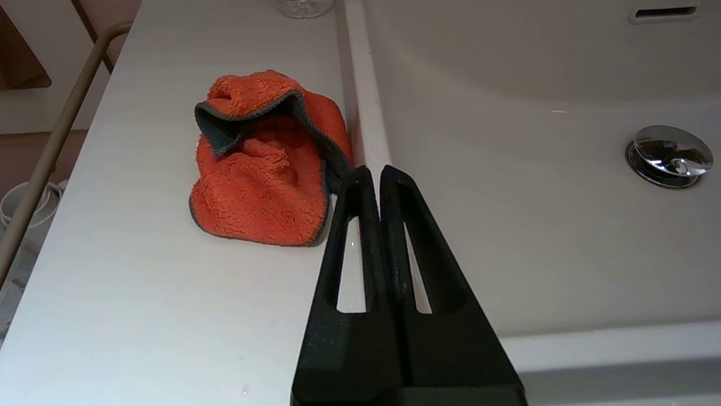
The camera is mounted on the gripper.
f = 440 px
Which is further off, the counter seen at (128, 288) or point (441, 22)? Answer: point (441, 22)
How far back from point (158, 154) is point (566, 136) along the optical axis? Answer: 112 mm
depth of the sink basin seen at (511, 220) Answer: 370 mm
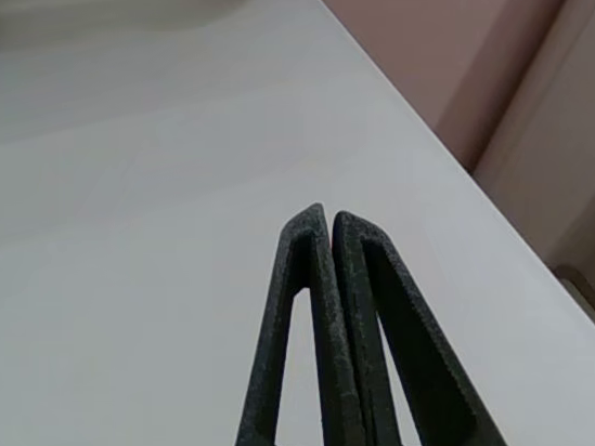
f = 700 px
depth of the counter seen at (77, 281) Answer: 360 mm
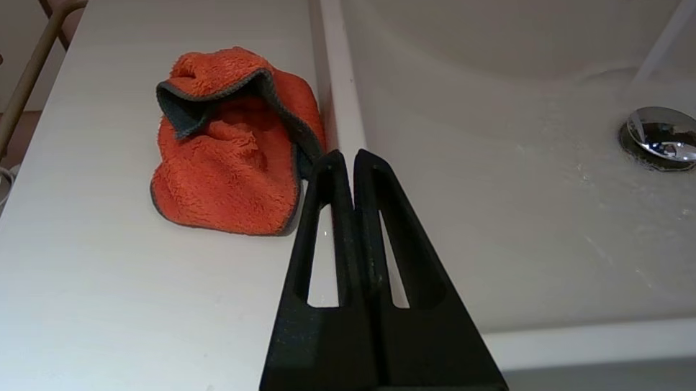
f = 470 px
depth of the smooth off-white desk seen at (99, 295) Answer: 255 mm
